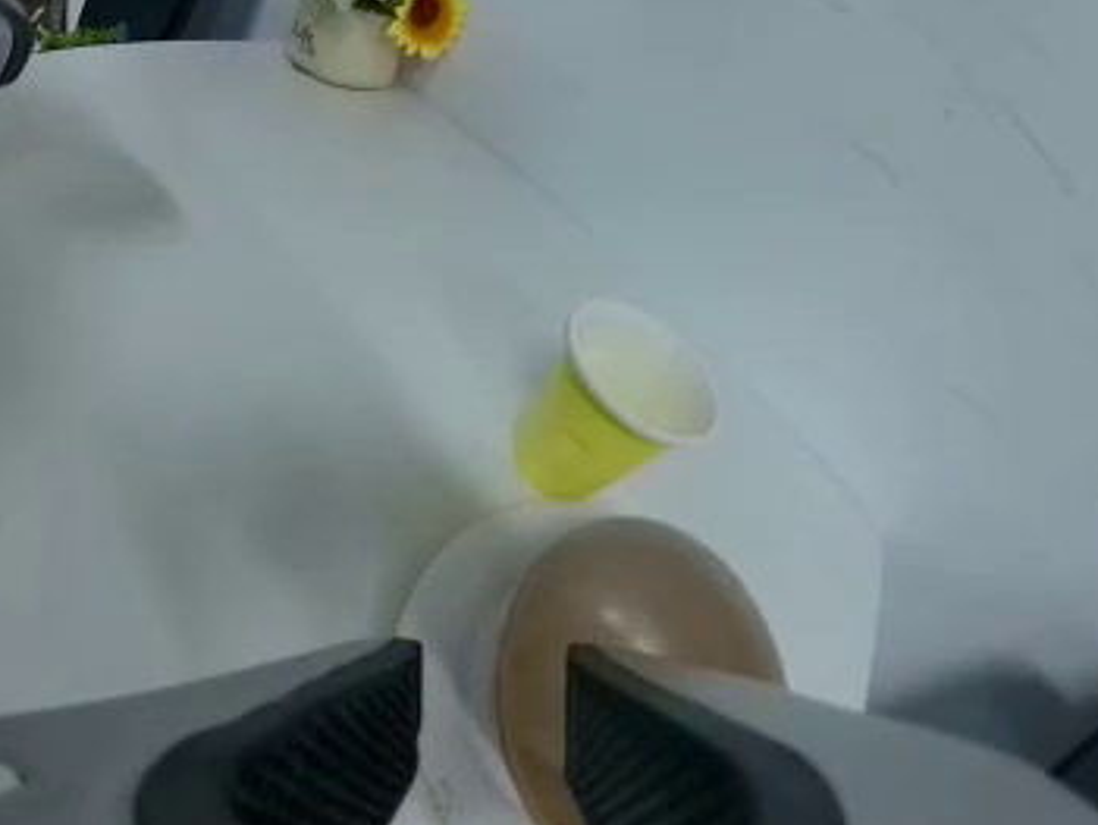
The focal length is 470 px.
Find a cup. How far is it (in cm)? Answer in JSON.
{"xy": [628, 393], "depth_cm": 20.7}
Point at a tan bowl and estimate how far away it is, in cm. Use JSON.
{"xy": [676, 613], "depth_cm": 13.8}
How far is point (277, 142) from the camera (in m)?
0.307
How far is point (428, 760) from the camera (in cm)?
13.2
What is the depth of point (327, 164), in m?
0.315
